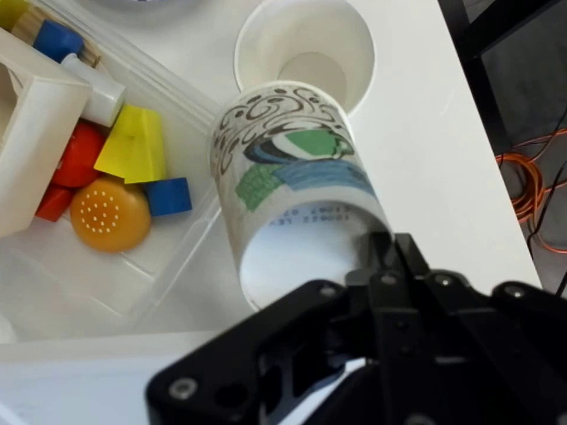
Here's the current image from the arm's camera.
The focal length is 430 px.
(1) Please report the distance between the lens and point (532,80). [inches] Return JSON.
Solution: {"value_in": 42.2}
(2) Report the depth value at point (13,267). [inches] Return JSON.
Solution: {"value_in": 16.7}
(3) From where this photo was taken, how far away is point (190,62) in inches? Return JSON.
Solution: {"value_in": 15.1}
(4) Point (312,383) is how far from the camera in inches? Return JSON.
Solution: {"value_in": 4.6}
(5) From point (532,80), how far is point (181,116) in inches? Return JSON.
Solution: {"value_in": 40.5}
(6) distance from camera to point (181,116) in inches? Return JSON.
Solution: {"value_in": 15.3}
